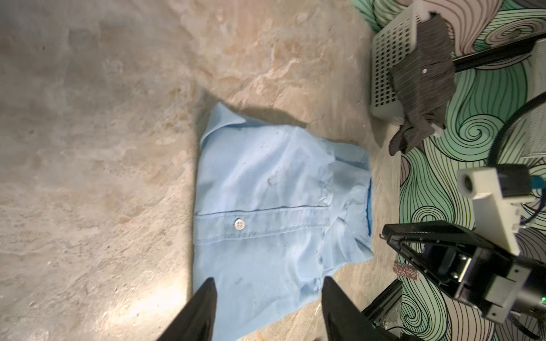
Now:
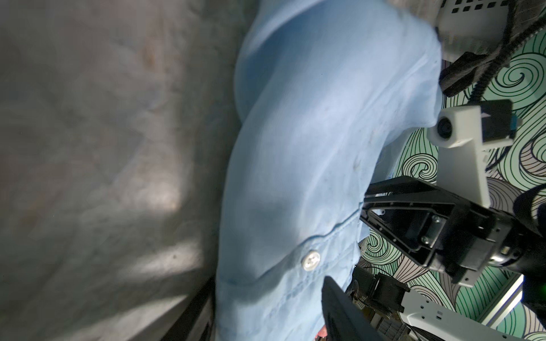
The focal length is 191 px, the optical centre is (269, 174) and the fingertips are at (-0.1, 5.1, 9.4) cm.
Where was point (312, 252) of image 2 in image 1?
[239, 219]
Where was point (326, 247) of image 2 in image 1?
[249, 219]
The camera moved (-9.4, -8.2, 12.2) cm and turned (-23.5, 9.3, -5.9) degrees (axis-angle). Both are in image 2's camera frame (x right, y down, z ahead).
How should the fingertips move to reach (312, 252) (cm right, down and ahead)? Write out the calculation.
Match in image 1: (239, 219)
Lens distortion: small
Without the rotation = (239, 219) rotated by (23.5, -9.3, 5.9) degrees = (206, 135)
Shift in y = 135 − 252 = -117 px
Pixels from centre = 135 − 174 = -39 px
Depth = (focal length × move down − pixels from centre × move ahead) / shift = (191 × (-8.2) − (-39) × 12.2) / (-117) = (-1566.2 − (-475.8)) / (-117) = -1090.4 / (-117) = 9.3 cm
Right of the camera ≈ 2.1 cm
Down from the camera ≈ 3.5 cm
From the fingertips = (right, down, depth) − fingertips = (2.1, 3.5, 9.3) − (-0.1, 5.1, 9.4) = (2.2, -1.6, -0.1) cm
Between the fingers? maybe
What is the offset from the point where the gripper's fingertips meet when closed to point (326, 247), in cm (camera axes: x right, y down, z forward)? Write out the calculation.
Match in image 1: (249, 219)
Lens distortion: small
Without the rotation = (249, 219) rotated by (23.5, -9.3, 5.9) degrees = (216, 136)
Shift in y = 136 − 247 = -111 px
Pixels from centre = 136 − 174 = -38 px
Depth = (focal length × move down − pixels from centre × move ahead) / shift = (191 × (-8.2) − (-38) × 12.2) / (-111) = (-1566.2 − (-463.6)) / (-111) = -1102.6 / (-111) = 9.9 cm
Right of the camera ≈ 3.0 cm
Down from the camera ≈ 3.5 cm
From the fingertips = (right, down, depth) − fingertips = (3.0, 3.5, 9.9) − (-0.1, 5.1, 9.4) = (3.1, -1.6, 0.5) cm
Between the fingers? maybe
